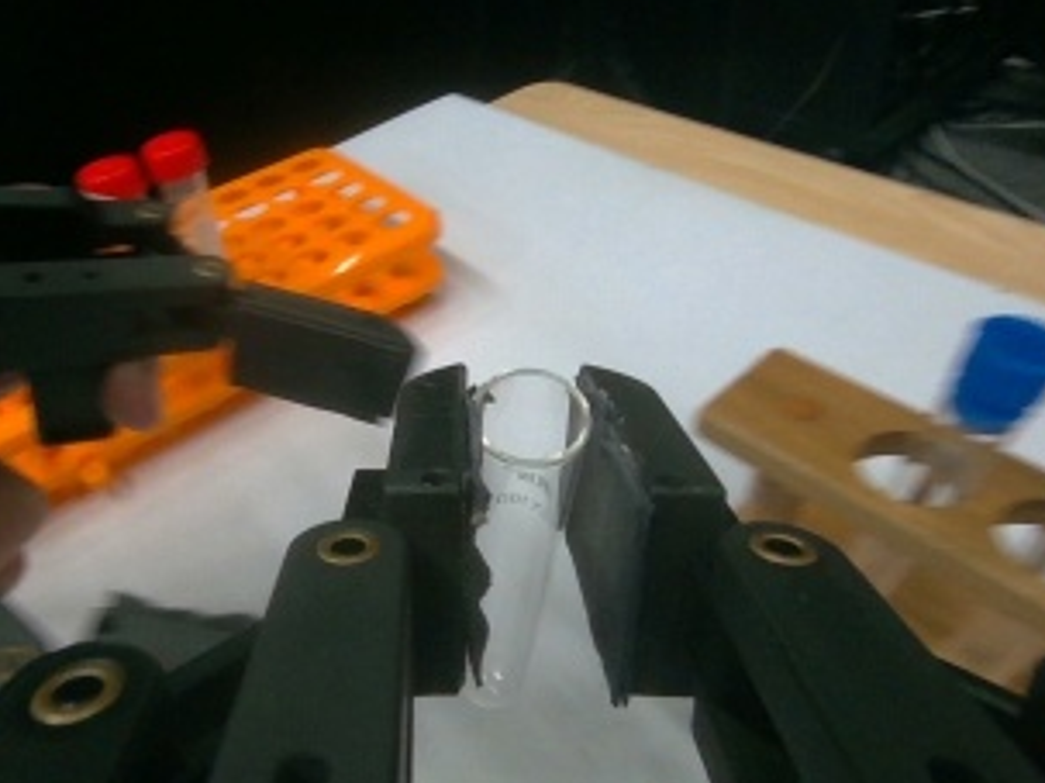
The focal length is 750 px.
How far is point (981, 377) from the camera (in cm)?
13.8
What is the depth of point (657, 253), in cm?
38.9
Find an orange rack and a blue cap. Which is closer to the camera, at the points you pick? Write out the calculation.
Orange rack: at (329, 232), depth ≈ 35.7 cm
Blue cap: at (1019, 350), depth ≈ 13.5 cm
Compare the depths: 13.5 < 35.7
Closer to the camera: blue cap
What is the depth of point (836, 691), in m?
0.051
